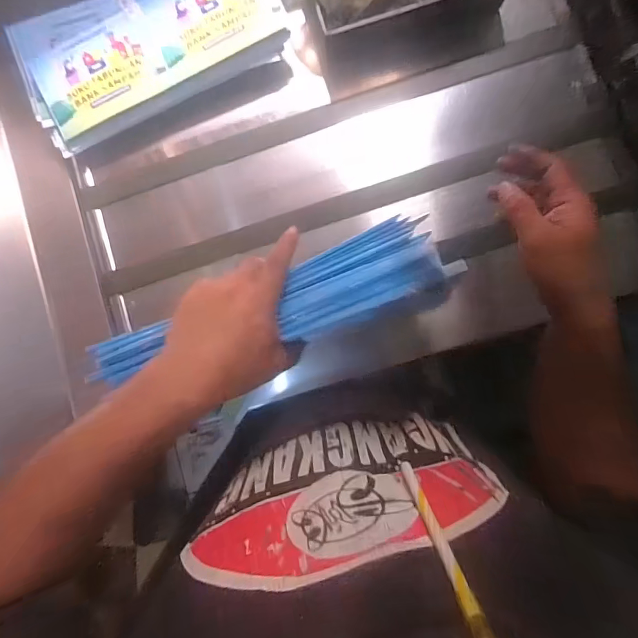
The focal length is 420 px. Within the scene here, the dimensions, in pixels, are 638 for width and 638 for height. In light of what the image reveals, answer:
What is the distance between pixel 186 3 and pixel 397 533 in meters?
0.583

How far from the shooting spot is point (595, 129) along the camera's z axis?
51.5 centimetres

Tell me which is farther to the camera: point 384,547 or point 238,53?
point 238,53

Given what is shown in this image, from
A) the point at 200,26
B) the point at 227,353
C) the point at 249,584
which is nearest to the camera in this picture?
the point at 249,584

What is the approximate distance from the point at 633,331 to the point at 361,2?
639 mm

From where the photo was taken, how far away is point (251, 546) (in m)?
0.266

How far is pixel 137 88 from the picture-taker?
489mm

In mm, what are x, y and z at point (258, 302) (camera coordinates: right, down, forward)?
(-49, -14, 330)

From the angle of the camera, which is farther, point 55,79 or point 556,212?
point 55,79

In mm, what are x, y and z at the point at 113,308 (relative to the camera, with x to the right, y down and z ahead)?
(-262, -15, 525)

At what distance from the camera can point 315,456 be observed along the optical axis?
35.0 centimetres

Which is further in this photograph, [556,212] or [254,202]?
[254,202]

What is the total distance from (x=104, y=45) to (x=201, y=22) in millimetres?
121

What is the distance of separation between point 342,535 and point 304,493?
52 millimetres

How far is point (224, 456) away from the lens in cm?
47.1

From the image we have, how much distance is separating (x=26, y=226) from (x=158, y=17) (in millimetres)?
311

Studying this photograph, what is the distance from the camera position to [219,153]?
52.3 centimetres

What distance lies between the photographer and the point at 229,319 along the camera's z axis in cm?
32.2

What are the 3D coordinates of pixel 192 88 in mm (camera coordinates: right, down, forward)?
(-159, -289, 503)

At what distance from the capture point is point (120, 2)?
1.578 ft

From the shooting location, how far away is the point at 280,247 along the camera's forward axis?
36.1 cm

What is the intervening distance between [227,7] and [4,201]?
1.225ft

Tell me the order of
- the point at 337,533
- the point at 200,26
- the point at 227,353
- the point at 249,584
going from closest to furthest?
1. the point at 249,584
2. the point at 337,533
3. the point at 227,353
4. the point at 200,26
